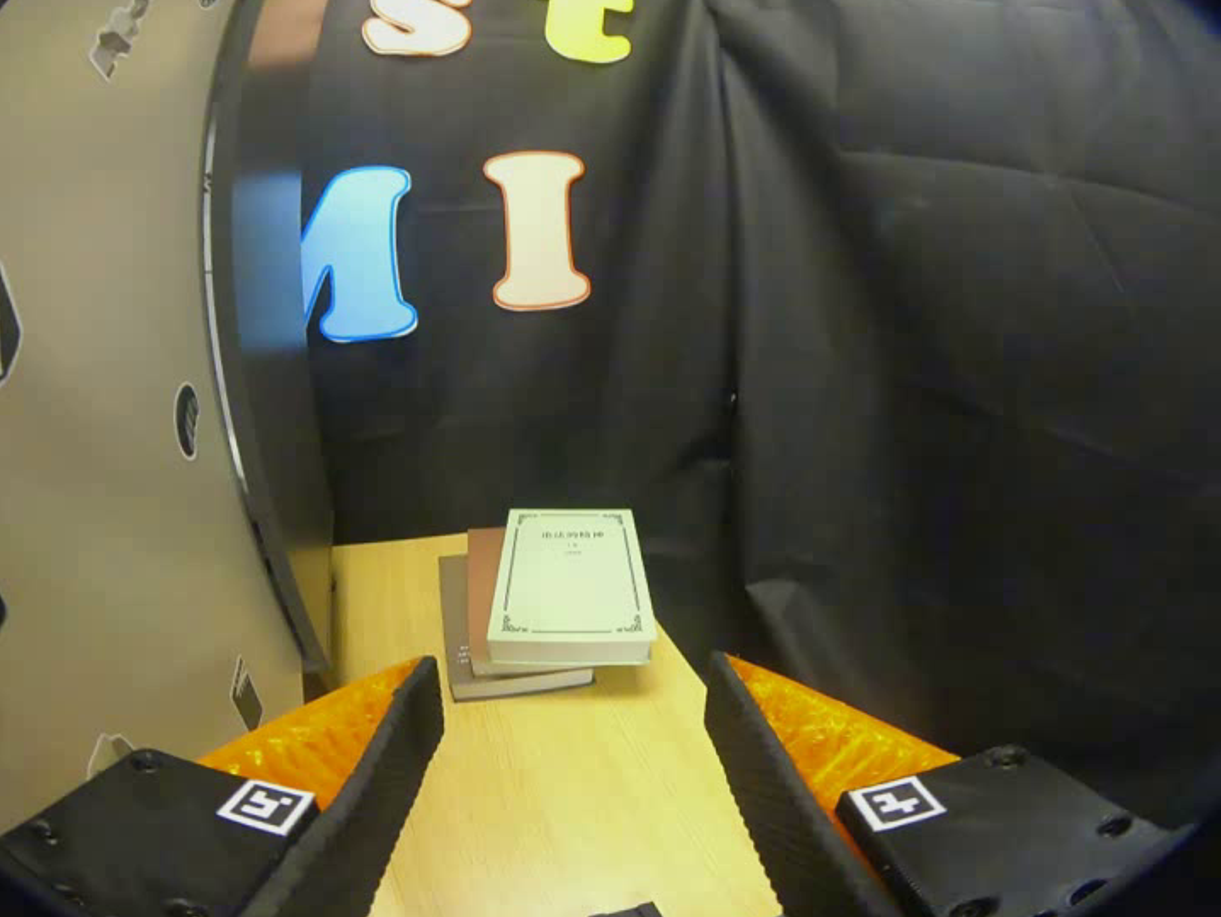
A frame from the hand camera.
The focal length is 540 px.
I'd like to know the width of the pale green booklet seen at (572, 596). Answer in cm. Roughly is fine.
16 cm
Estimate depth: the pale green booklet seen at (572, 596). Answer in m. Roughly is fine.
0.55 m
